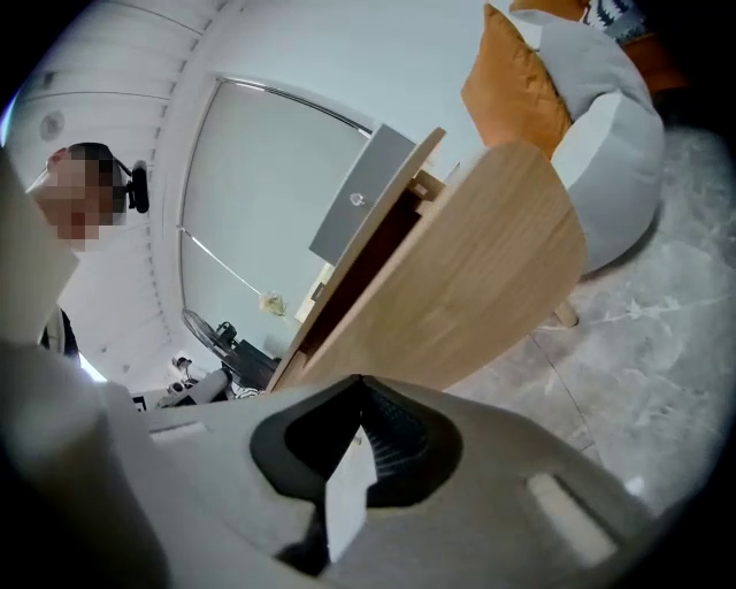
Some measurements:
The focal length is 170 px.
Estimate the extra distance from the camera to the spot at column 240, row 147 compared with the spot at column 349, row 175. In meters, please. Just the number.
0.81
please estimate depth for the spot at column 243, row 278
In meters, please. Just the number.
1.63
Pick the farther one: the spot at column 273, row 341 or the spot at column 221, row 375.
spot at column 273, row 341
